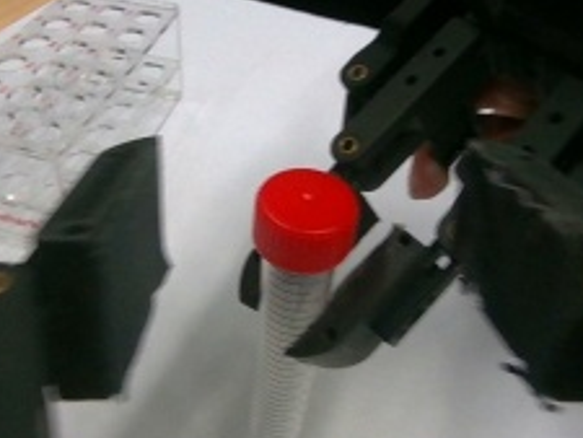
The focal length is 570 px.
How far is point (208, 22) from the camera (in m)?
0.493
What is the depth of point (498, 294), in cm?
8.3
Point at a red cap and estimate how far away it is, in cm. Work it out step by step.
Location: (307, 203)
Endpoints: (255, 215), (355, 227)
Size in the image = sqrt((355 - 255)**2 + (227 - 215)**2) = 101 px
Actual size ~ 2.0 cm
Depth = focal length * actual size / size in the image = 570 * 2.0 / 101 = 11.3 cm
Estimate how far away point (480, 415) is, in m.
0.241
